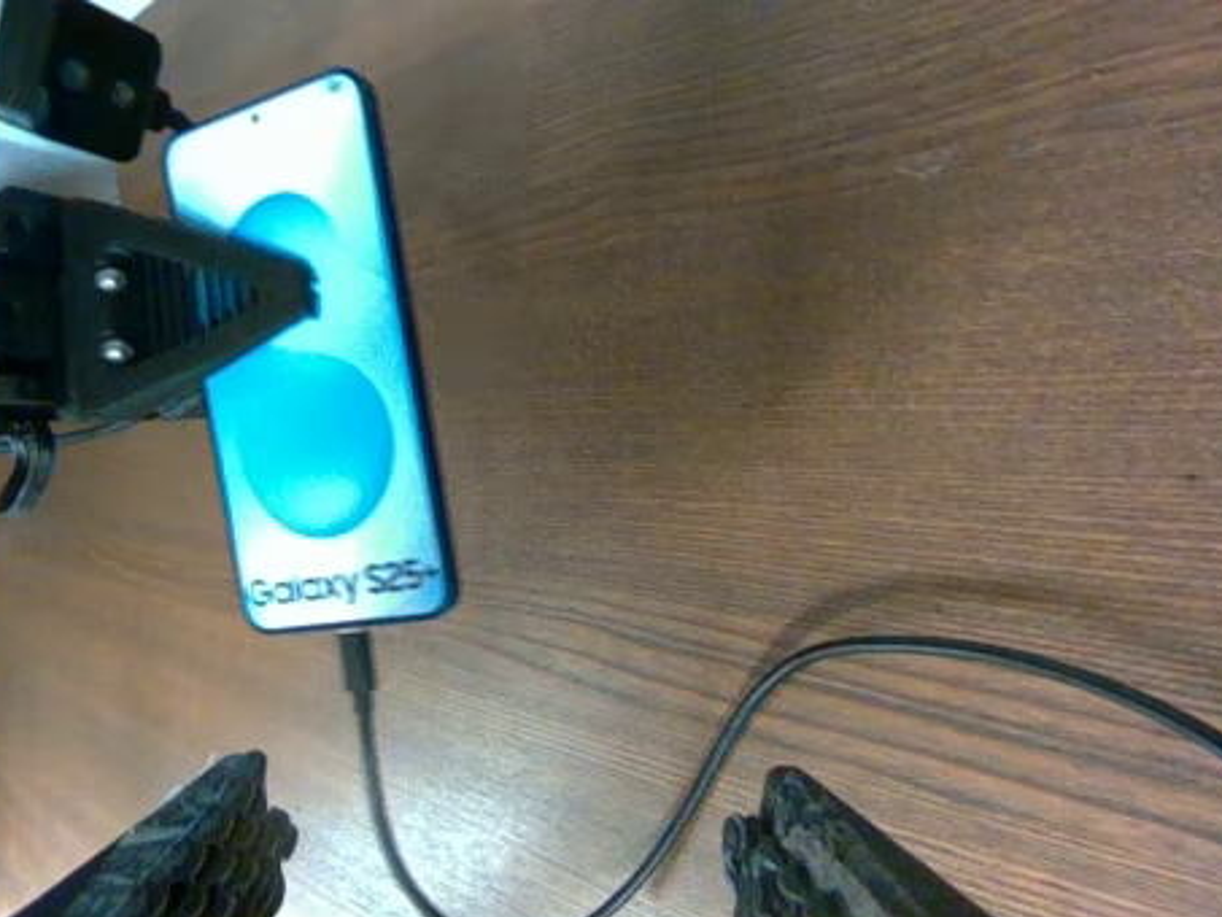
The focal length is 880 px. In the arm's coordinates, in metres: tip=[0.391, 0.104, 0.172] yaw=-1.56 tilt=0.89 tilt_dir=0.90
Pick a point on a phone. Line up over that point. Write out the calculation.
Phone: at (276, 171)
Spot straight below the gripper: (1008, 662)
Offset right in the image ≈ -0.154 m
Offset up in the image ≈ 0.137 m
Image right, in the arm's axes = (cos(yaw), sin(yaw)) = (cos(-1.56), sin(-1.56)) = (0.011, -1.000)
Image up, in the arm's axes = (-sin(yaw), cos(yaw)) = (1.000, 0.011)
Move = offset right × image right + offset up × image up = -0.154 × (0.011, -1.000) + 0.137 × (1.000, 0.011) = (0.135, 0.156) m
Goal = tip + move = (0.391, 0.104) + (0.135, 0.156) = (0.526, 0.260) m
Length of the move = √(0.135² + 0.156²) = 0.206 m
Lined up before moving (within 0.02 m)? 0.206 ≥ 0.02, so no
